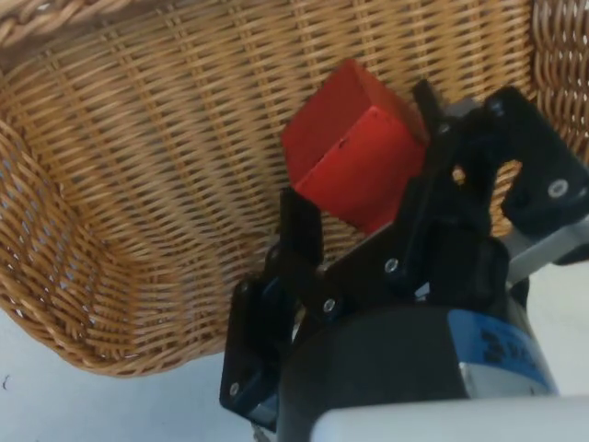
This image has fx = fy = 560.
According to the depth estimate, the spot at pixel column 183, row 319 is 30.9 cm from the camera.
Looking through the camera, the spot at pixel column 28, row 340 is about 35.5 cm away.
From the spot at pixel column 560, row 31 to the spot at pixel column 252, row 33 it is 13.8 cm.
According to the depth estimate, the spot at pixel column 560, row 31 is 25.3 cm from the camera.
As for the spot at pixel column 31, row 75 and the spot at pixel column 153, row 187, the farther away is the spot at pixel column 153, row 187.
